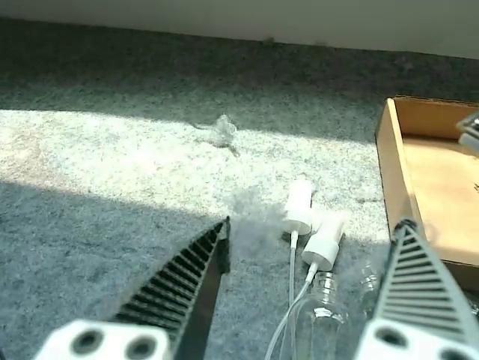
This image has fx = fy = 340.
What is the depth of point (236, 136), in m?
0.323
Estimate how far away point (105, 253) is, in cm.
25.3
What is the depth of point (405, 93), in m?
0.361
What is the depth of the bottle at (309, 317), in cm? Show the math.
Real size ≈ 3.4 cm
Edge pixels: (291, 312), (341, 326)
Size in the image = √((341 − 291)² + (326 − 312)²) = 52 px
Depth = focal length × real size ÷ size in the image = 340 × 3.4 ÷ 52 = 22.2 cm
